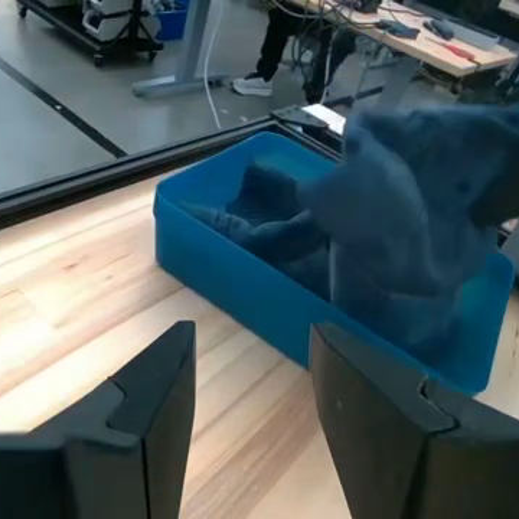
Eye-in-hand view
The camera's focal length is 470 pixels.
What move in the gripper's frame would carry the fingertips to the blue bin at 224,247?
0.1 in left / 1.7 in down / 8.2 in forward.
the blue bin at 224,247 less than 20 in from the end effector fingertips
Yes.
